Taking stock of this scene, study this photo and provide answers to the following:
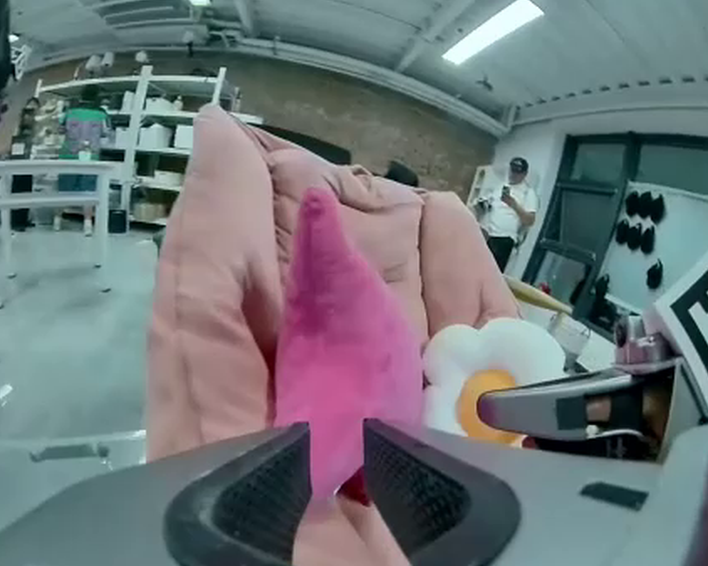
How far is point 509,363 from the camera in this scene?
0.394m

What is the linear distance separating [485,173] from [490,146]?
641 millimetres

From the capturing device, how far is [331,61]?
8.326 feet

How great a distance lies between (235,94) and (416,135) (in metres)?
2.477

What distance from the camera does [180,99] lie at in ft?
7.078

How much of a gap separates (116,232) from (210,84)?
77.73 inches

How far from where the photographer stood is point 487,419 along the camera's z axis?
136mm

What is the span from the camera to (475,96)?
3047mm

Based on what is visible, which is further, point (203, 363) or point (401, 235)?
point (401, 235)

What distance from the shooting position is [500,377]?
396mm

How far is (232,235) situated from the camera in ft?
0.781

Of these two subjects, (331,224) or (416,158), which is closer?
(331,224)

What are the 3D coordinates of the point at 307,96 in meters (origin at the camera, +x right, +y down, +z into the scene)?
(-0.559, -2.455, 2.873)

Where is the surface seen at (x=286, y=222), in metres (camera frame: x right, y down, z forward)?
(-0.104, -0.094, 0.377)

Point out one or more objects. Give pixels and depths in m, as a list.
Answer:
- pink pillow [338,330]: 0.201 m

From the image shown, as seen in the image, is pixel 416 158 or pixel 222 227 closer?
pixel 222 227

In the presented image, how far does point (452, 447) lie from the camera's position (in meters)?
0.072

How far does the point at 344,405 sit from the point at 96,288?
1881mm
